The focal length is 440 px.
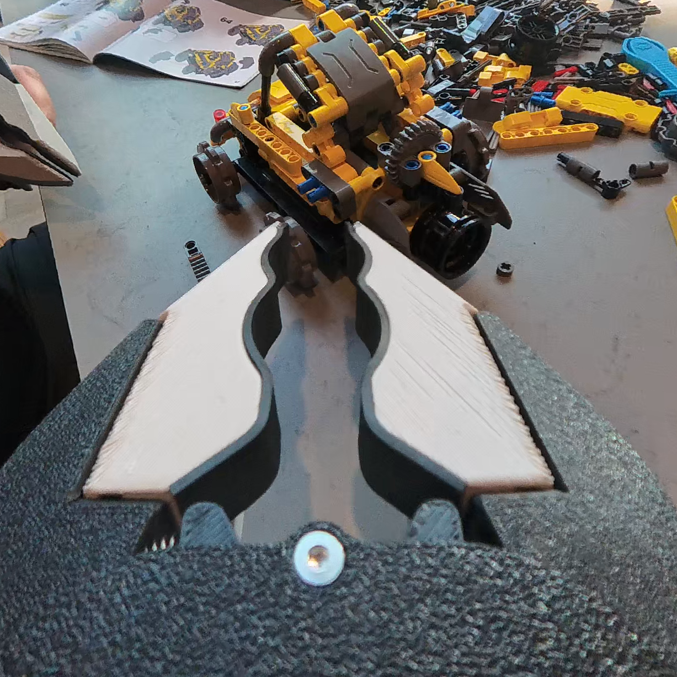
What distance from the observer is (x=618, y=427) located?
0.577 ft

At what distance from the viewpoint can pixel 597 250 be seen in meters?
0.218

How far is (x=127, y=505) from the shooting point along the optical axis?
64 mm

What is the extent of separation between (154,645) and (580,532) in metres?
0.053

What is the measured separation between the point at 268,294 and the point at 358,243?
0.034 meters

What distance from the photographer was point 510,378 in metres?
0.084

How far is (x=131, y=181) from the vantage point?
285 millimetres

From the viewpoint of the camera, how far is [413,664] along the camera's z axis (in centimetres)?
4.9

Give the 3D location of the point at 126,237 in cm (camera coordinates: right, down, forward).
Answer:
(-12.9, -6.3, 25.7)

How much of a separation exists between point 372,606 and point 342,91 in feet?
0.578

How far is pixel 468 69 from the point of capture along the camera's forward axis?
0.307 metres

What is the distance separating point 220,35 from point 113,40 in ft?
0.373

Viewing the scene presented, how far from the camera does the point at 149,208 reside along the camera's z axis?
0.882 feet

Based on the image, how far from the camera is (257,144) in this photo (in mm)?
224

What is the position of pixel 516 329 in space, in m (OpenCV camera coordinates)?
(0.078, -0.007, 0.201)

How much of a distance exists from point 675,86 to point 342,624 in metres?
0.348

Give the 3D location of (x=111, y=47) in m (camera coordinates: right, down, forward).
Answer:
(-0.216, -0.278, 0.375)
